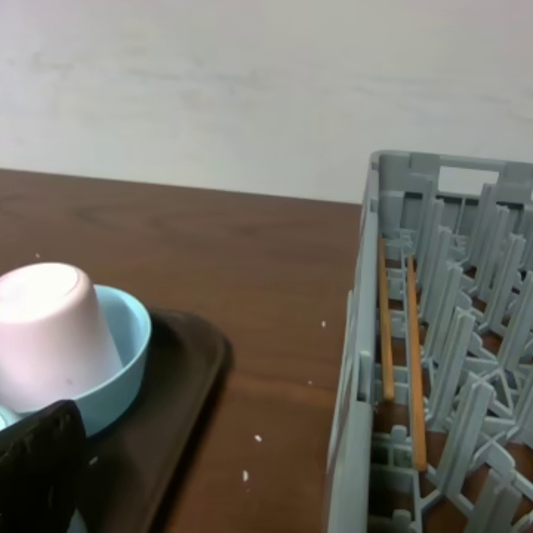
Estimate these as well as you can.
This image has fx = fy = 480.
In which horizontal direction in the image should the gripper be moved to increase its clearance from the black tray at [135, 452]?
right

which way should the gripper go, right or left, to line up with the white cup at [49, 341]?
left

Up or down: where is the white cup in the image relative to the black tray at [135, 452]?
up

